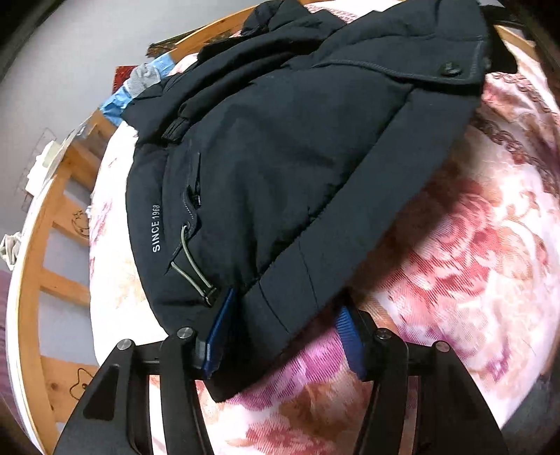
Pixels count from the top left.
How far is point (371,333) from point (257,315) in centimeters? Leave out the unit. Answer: 5.5
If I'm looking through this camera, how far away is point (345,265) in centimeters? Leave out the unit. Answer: 9.0
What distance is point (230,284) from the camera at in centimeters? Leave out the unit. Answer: 12.2
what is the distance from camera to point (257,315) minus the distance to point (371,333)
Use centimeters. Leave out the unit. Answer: 2.9
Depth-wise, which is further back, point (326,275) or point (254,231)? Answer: point (254,231)
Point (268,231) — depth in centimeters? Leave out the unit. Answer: 12.2
